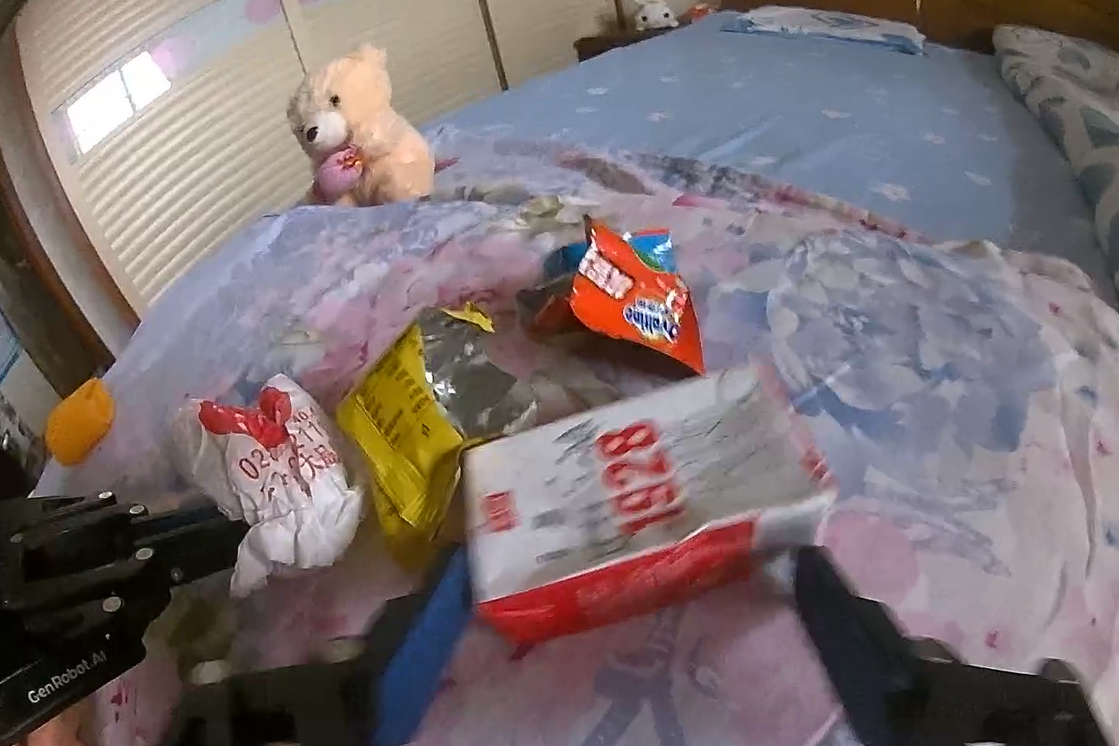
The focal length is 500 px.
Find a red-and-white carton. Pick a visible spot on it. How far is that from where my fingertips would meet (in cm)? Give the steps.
Where the fingertips would meet: at (634, 554), depth ~ 12.9 cm
Red-and-white carton: at (652, 484), depth ~ 11.5 cm
Forward = object depth - fingertip depth = 11.5 - 12.9 = -1.4 cm
Right of the fingertips ~ 0.4 cm
Down from the fingertips ~ -2.1 cm
Straight-line distance = sqrt(forward**2 + right**2 + down**2) = sqrt((-1.4)**2 + 0.4**2 + (-2.1)**2) = 2.6 cm
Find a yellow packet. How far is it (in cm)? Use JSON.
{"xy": [400, 445], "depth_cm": 13.0}
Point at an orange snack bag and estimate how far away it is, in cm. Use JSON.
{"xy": [637, 307], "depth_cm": 16.2}
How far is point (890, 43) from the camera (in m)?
1.037
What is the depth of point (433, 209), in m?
0.328
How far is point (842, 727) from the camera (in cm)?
9.4
